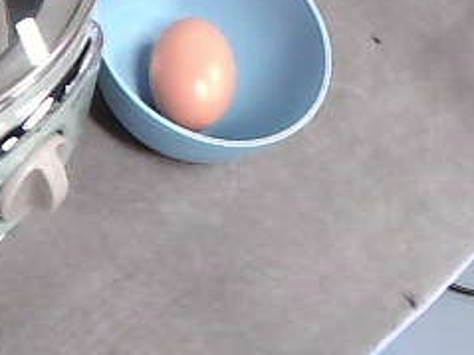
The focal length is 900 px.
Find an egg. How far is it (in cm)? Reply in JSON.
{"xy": [193, 58], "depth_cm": 43.1}
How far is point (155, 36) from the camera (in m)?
0.46
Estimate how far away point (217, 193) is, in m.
0.45
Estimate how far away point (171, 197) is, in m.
0.45
